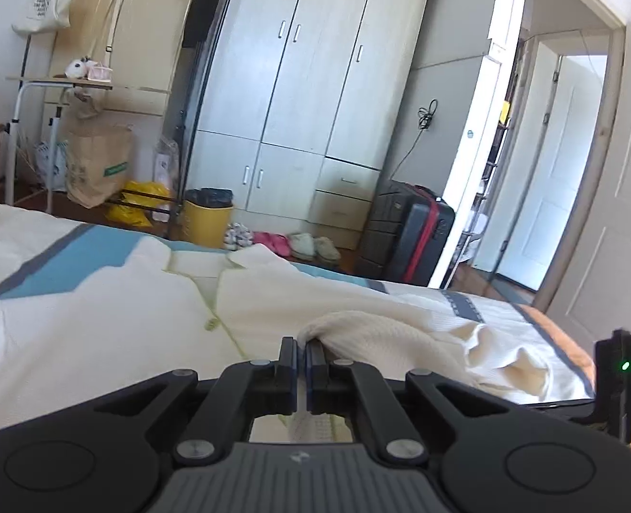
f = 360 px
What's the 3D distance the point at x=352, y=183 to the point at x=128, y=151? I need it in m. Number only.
1.19
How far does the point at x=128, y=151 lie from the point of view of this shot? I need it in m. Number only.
1.43
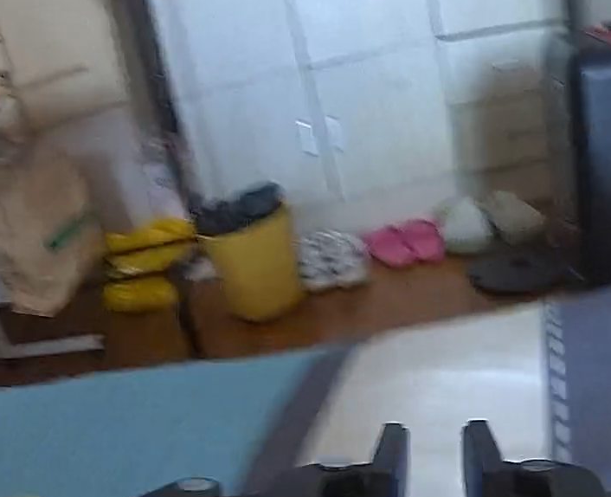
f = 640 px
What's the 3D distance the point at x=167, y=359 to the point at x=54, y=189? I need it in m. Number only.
0.52
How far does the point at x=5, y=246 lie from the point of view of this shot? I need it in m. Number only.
1.44
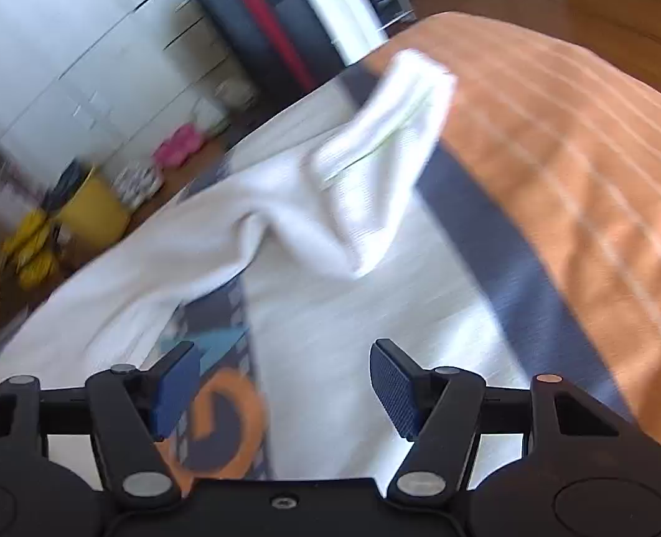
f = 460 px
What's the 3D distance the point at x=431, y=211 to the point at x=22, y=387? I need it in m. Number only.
0.21
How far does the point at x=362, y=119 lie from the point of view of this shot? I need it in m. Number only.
0.30
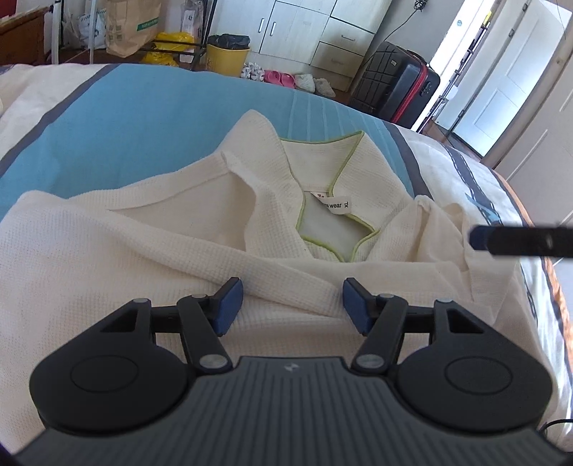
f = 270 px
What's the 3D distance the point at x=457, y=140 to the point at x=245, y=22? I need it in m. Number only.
2.23
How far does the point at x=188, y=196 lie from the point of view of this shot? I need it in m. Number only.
0.17
